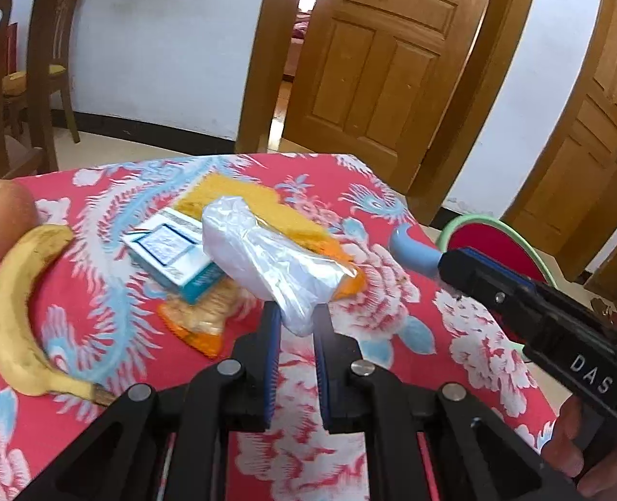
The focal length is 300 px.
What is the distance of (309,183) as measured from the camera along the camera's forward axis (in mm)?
346

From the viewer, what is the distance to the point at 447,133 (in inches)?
45.35

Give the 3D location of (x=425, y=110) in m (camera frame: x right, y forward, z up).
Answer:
(0.564, 1.217, 0.654)

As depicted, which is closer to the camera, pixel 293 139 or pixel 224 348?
pixel 224 348

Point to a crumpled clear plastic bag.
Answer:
[264, 253]

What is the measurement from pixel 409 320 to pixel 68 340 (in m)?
0.262

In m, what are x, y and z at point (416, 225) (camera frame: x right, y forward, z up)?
(0.131, 0.343, 0.029)

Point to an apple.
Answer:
(1, 215)

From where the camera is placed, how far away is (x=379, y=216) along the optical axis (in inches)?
13.15

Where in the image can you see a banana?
[23,301]

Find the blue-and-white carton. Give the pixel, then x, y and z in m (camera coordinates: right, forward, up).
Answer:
(172, 253), at (-0.088, 0.177, -0.003)

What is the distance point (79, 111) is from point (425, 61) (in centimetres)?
185.1

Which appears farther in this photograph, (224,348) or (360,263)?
(360,263)

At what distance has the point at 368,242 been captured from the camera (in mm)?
295

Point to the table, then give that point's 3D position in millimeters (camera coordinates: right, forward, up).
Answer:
(61, 301), at (-178, 157, -40)

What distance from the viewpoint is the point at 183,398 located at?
70mm

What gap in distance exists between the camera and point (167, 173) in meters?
0.293

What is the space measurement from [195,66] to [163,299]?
120.5 cm

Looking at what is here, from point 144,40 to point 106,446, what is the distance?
4.811 ft

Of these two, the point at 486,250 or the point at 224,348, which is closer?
the point at 224,348

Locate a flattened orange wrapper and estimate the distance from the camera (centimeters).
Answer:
(201, 316), 17.7 centimeters

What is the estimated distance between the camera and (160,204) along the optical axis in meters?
0.258

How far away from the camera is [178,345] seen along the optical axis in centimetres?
17.3
